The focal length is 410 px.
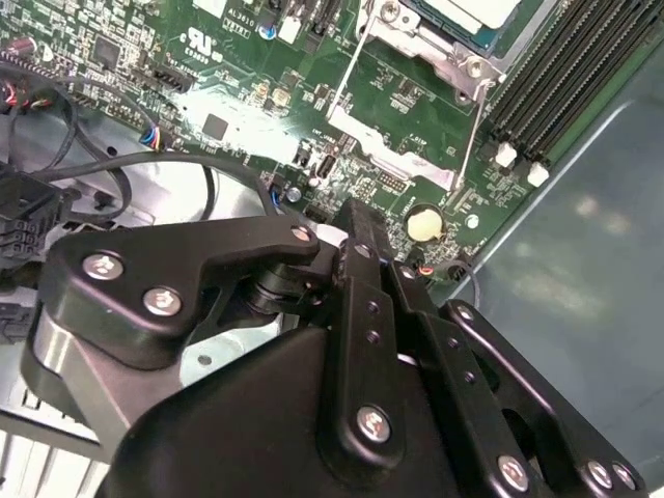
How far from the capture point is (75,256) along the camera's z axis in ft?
0.221

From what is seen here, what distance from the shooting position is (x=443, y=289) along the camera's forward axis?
0.260 m

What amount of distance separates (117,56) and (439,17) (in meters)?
0.150

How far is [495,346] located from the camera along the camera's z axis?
4.30 inches

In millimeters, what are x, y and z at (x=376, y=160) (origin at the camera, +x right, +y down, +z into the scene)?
(24, -45, 215)

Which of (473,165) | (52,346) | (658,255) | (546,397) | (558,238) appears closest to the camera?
(52,346)

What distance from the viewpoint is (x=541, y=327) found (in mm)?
177

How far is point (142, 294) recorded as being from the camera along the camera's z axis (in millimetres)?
68

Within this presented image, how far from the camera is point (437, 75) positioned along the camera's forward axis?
18.4 centimetres

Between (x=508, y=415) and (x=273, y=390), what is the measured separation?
6.7 centimetres

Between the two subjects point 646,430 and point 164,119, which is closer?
point 646,430

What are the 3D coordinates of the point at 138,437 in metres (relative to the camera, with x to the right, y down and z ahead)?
(-0.025, 0.025, 0.053)

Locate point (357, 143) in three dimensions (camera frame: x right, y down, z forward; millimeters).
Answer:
(14, -53, 213)

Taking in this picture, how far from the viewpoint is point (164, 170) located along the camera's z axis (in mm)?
237

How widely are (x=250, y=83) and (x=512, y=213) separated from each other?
0.157m

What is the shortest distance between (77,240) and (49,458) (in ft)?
1.418

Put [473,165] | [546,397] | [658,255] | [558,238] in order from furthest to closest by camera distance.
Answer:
[473,165] > [558,238] > [658,255] > [546,397]

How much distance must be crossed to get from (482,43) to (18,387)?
26.7cm

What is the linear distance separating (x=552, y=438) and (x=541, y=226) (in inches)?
5.56

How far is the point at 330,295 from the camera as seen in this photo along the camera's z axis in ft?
0.336

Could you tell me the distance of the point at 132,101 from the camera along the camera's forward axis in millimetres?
193

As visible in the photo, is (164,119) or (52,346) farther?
(164,119)

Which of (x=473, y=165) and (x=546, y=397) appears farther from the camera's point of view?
(x=473, y=165)
